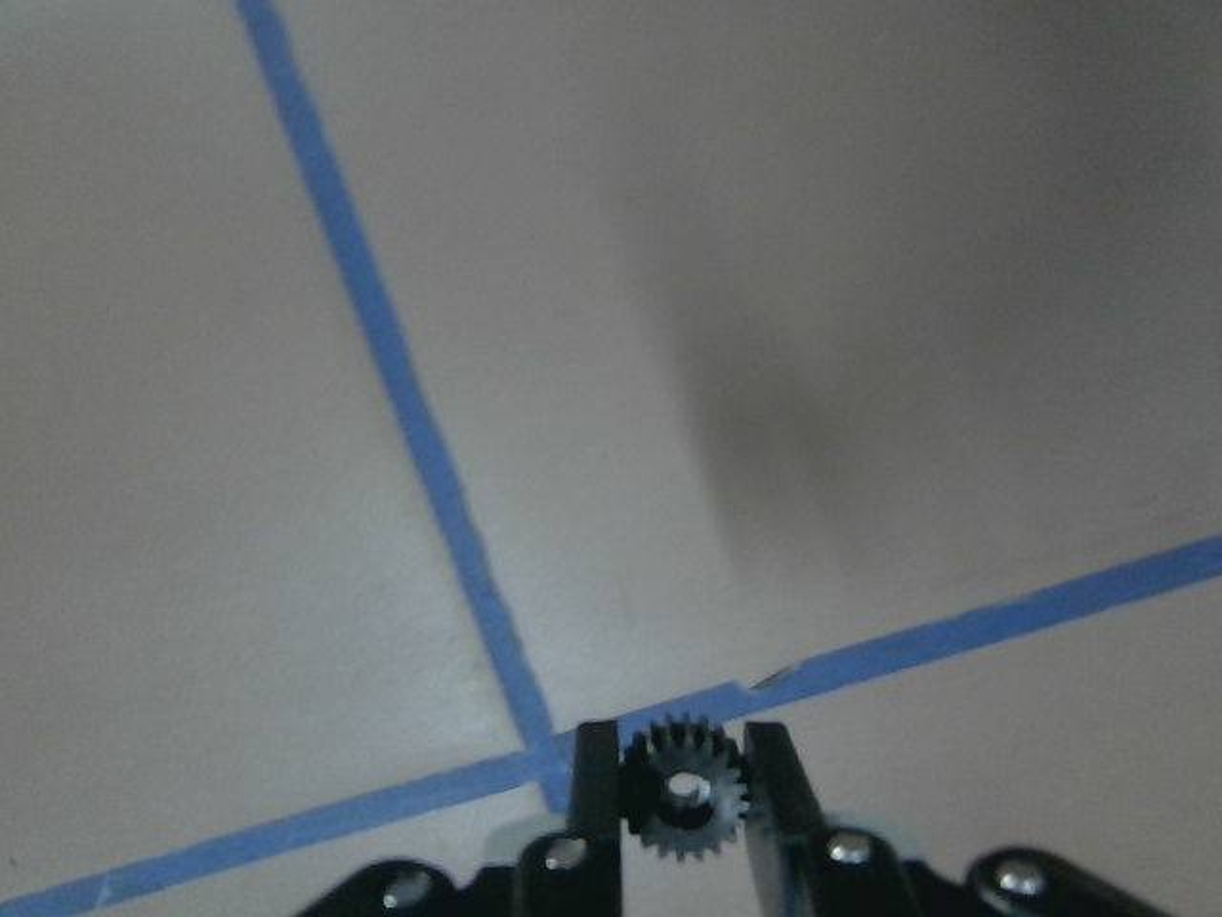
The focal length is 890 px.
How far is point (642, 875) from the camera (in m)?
0.109
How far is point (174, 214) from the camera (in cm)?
22.9
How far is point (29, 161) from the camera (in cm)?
23.1
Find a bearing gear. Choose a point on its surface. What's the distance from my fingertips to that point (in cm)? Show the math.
Where the fingertips would meet: at (680, 778), depth ≈ 16.0 cm
Bearing gear: at (680, 772), depth ≈ 14.0 cm
Ahead = object depth − fingertip depth = 14.0 − 16.0 = -2.0 cm
Right of the fingertips ≈ -0.1 cm
Down from the fingertips ≈ -0.8 cm
Distance = √(ahead² + right² + down²) = √((-2.0)² + (-0.1)² + (-0.8)²) = 2.2 cm
